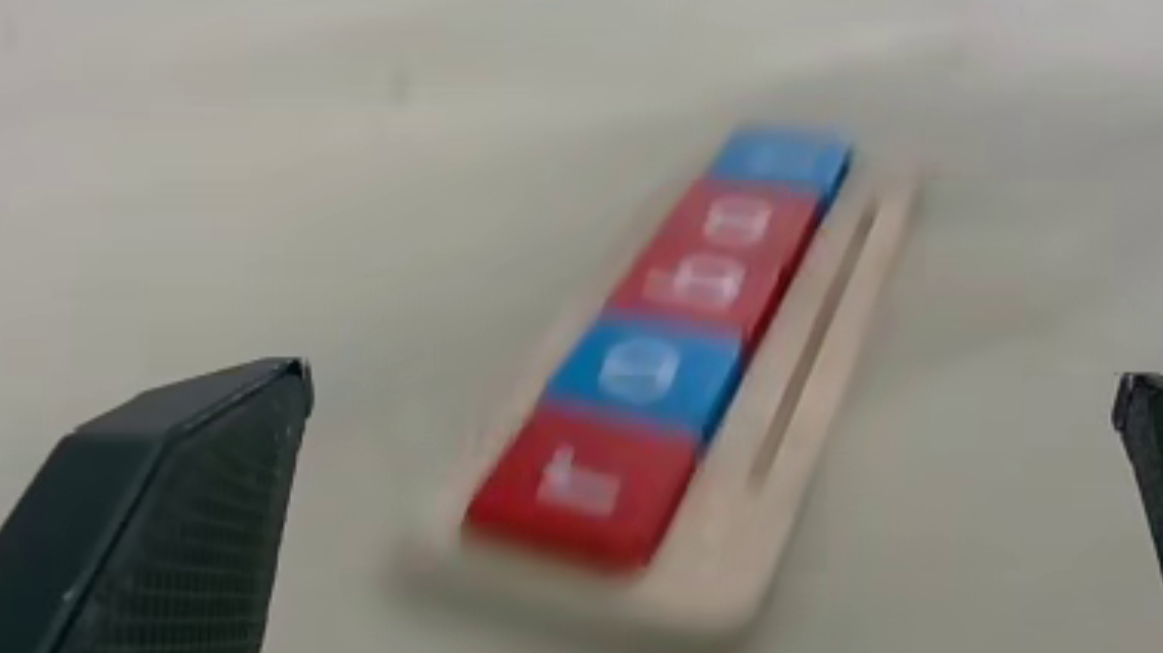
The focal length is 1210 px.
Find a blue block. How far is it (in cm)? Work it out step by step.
Position in the image: (636, 370)
Edges: (571, 352), (731, 393)
Apparent size = √((731 - 571)² + (393 - 352)²) = 165 px
True size ≈ 3.5 cm
Depth = focal length · true size / apparent size = 1210 · 3.5 / 165 = 25.7 cm
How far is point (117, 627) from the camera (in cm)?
6.6
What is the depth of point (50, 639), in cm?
6.0
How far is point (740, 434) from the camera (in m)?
0.247
